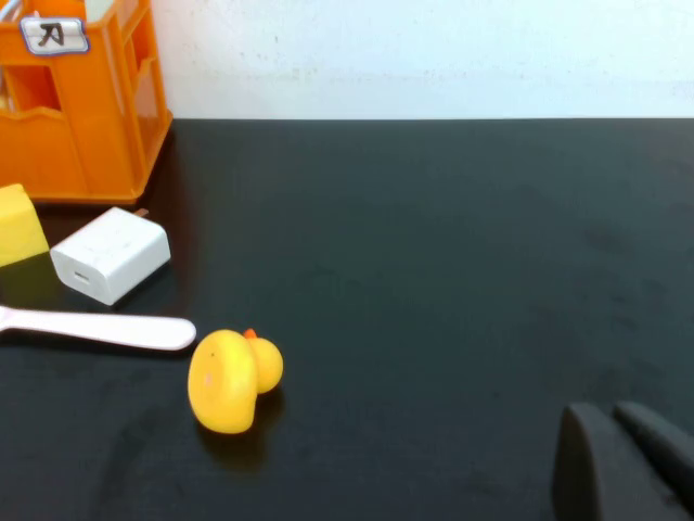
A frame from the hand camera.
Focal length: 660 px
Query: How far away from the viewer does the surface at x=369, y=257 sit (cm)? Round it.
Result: Approximately 43cm
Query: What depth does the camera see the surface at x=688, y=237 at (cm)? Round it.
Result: Approximately 45cm
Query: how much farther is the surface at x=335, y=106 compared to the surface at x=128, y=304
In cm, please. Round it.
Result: Approximately 17cm
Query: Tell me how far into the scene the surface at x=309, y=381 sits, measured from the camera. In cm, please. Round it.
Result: Approximately 35cm
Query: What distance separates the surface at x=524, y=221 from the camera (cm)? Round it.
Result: Approximately 46cm
